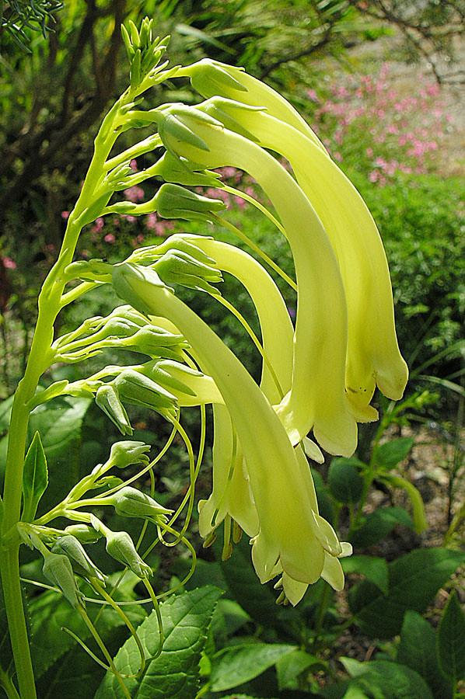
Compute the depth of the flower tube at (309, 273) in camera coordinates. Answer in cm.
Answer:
About 23.2 cm
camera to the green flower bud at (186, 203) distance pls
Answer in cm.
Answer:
About 23.1 cm
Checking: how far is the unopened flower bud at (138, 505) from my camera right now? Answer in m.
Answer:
About 0.246 m
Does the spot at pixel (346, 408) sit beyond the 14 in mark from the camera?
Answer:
Nope
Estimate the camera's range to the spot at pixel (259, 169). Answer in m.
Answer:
About 0.233 m
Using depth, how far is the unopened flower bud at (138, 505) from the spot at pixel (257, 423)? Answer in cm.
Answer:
About 3.6 cm
